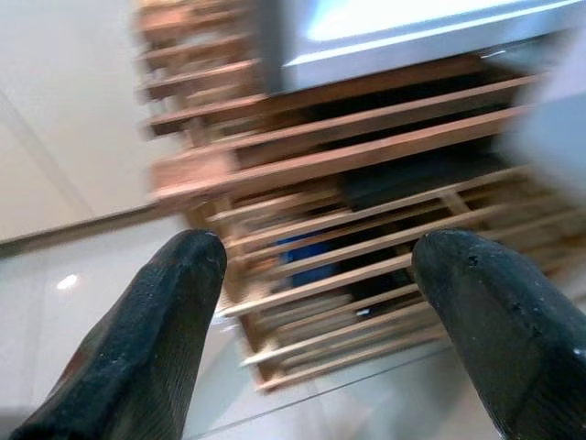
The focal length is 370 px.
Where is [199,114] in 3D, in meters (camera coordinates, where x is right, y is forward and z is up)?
(-0.064, 0.254, 0.070)

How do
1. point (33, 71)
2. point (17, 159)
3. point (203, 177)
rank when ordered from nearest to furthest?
point (203, 177) → point (33, 71) → point (17, 159)

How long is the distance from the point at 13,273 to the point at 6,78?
1.807 ft

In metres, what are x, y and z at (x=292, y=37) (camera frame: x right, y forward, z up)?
(0.001, 0.224, 0.109)

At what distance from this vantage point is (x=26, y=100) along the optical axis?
64.7 centimetres

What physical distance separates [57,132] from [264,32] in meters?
0.659

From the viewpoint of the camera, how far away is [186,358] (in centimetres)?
7.2

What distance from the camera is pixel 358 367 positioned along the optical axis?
2.475ft

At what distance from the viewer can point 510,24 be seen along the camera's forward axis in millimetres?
254

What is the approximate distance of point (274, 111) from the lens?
266 millimetres

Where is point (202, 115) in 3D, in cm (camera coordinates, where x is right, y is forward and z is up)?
(-6.2, 25.6, 6.9)

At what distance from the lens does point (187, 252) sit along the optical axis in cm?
8.0

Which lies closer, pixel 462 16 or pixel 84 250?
pixel 462 16

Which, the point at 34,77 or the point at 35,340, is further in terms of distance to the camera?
the point at 35,340

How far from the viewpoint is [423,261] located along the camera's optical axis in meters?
0.097

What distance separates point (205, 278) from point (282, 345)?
48.8 cm

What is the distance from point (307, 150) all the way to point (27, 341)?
2.991 feet

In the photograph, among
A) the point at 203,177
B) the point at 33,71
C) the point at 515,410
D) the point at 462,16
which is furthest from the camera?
the point at 33,71

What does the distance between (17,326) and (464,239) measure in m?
1.049

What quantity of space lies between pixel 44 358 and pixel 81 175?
1.339ft

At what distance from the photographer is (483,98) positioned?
22.8cm

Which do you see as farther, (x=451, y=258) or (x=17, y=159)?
(x=17, y=159)

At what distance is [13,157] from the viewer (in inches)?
28.66
